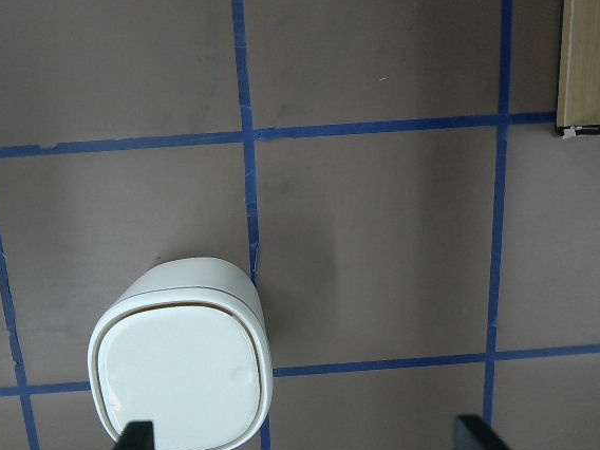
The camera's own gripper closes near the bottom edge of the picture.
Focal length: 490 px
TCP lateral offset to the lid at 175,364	7.5 centimetres to the left
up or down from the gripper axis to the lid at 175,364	down
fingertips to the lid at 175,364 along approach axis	17.9 centimetres
